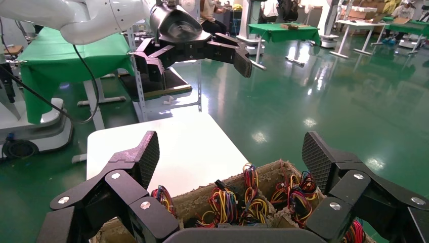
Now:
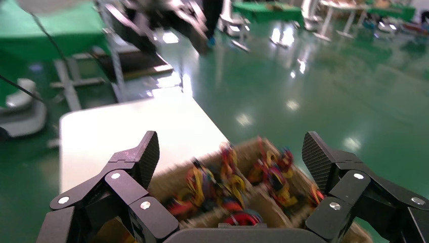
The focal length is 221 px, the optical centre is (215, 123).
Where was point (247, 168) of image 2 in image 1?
[270, 191]
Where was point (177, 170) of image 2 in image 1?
[201, 192]
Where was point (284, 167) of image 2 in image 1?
[306, 189]
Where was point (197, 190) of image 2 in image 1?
[220, 213]
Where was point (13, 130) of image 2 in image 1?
[42, 145]
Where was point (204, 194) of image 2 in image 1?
[228, 217]
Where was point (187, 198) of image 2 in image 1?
[212, 221]
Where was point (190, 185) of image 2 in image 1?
[214, 207]
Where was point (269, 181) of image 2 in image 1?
[292, 205]
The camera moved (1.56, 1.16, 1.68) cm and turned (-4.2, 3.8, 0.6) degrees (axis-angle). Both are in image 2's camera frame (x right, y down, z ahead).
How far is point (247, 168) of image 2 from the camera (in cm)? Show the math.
Match in image 1: (270, 191)
Lens distortion: small
With the camera's turn undone = (270, 191) rotated by (4.2, -3.8, -0.6) degrees = (254, 172)
Shift in x = 254 − 247 = 7 px, too small to triangulate
Depth ≈ 47.6 cm
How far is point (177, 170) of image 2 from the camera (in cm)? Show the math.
Match in image 1: (201, 192)
Lens distortion: small
With the camera's turn undone = (201, 192) rotated by (4.2, -3.8, -0.6) degrees = (187, 175)
Shift in x = 187 − 177 = 10 px
Pixels from centre = 187 − 215 = -28 px
Depth = (focal length × move right − pixels from centre × move ahead) / shift = (221 × 1.56 − (-28) × 1.68) / 10 = (344.76 − (-47.04)) / 10 = 391.8 / 10 = 39.2 cm
